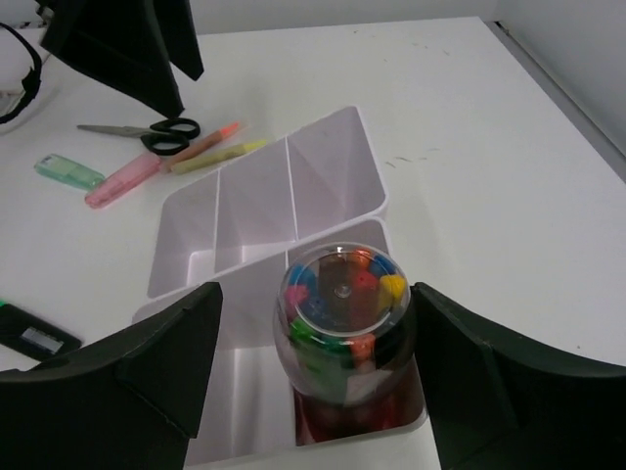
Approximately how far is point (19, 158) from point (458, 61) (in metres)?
0.580

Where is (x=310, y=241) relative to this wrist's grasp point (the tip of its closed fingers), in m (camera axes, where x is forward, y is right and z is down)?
(0.048, -0.002, -0.021)

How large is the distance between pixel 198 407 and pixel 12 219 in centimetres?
36.6

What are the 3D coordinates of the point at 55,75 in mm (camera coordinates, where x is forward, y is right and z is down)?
(549, -382, -236)

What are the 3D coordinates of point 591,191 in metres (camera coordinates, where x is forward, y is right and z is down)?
(0.383, 0.273, -0.049)

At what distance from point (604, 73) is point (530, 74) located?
8.9cm

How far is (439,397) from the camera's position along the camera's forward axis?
118mm

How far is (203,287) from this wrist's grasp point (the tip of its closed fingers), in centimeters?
4.1

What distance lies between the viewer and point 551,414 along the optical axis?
2.43 inches

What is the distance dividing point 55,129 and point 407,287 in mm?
514

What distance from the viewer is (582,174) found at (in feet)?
1.305

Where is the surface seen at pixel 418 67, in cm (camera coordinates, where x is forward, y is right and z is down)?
(54.5, 14.0, -24.6)

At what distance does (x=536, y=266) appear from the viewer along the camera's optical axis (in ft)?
1.073

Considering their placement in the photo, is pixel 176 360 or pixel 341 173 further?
pixel 341 173

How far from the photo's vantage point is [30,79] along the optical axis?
1.536 feet

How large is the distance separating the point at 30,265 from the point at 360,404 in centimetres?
34.3

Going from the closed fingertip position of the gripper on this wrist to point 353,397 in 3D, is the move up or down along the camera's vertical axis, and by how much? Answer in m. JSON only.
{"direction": "down", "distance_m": 0.028}

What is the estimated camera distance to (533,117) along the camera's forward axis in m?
0.464

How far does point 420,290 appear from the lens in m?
0.139

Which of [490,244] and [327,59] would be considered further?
[327,59]

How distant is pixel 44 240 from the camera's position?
354mm

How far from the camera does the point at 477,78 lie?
1.715 feet

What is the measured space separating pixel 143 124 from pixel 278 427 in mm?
391

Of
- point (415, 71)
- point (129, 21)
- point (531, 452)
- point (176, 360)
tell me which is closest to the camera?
point (531, 452)

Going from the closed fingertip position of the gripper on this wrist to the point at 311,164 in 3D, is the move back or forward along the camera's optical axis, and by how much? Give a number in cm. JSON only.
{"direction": "forward", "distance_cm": 13.1}

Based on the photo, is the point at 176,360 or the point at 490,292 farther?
the point at 490,292

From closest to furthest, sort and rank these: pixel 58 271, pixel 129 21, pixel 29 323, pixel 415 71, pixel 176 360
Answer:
pixel 176 360 → pixel 129 21 → pixel 29 323 → pixel 58 271 → pixel 415 71
